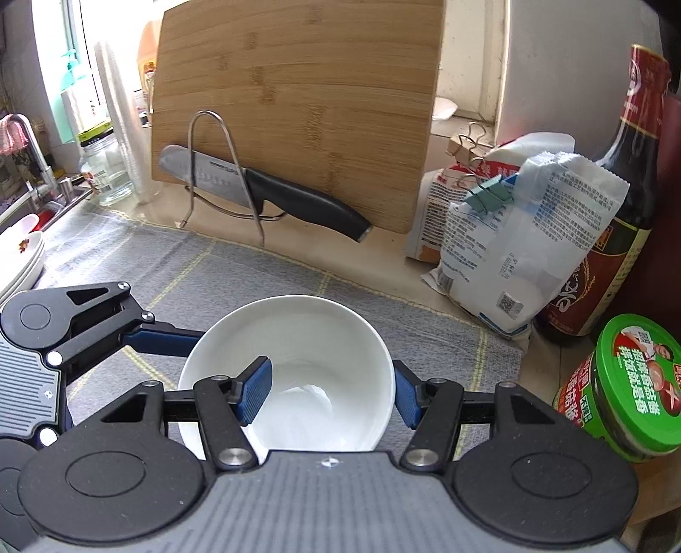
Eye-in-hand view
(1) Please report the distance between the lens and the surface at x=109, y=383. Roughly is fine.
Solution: about 9 inches
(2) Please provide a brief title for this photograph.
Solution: Robot Gripper at a Kitchen Counter
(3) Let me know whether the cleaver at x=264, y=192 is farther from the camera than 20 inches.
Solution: no
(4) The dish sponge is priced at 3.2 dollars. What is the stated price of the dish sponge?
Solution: 3.2 dollars
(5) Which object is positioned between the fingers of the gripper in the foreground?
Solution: A white bowl
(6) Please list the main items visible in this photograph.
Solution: Bowl, knife, cutting board, bottle, bag, green-lidded jar, cloth
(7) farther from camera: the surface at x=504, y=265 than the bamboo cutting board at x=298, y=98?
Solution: no
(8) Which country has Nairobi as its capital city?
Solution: Kenya
